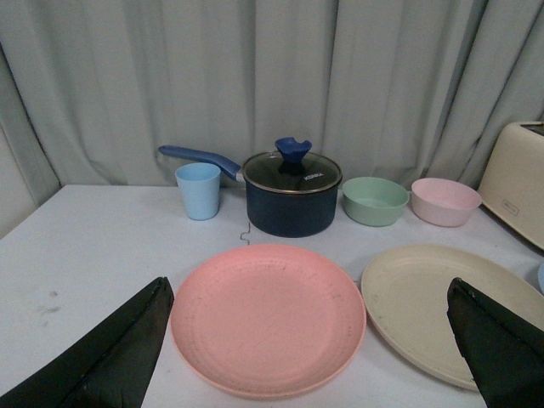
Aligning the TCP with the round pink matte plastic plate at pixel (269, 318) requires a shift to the left.
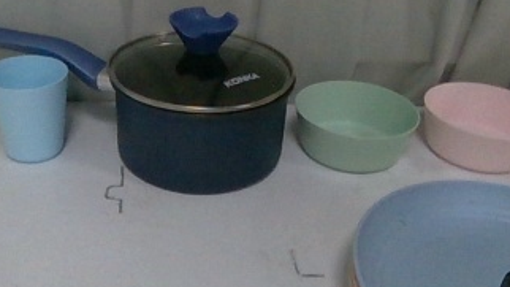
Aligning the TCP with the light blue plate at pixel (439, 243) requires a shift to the right.
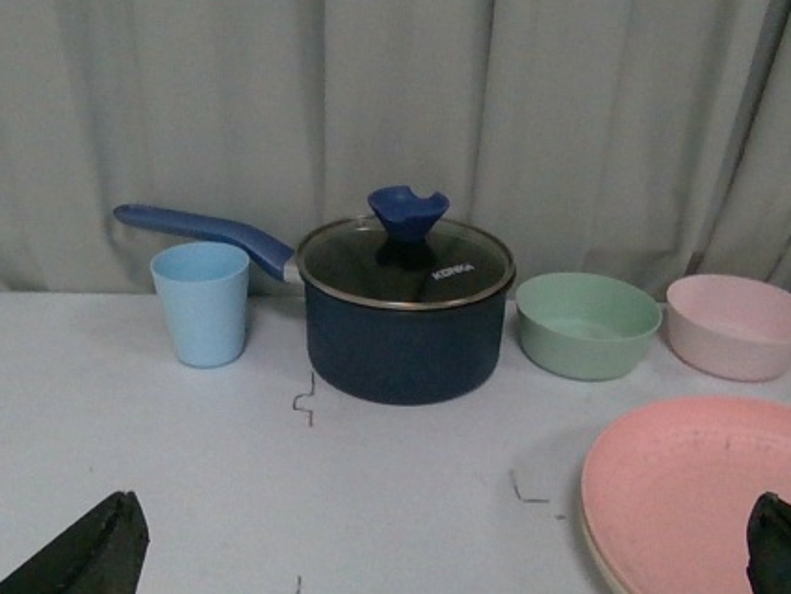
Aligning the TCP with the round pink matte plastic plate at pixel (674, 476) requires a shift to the right.
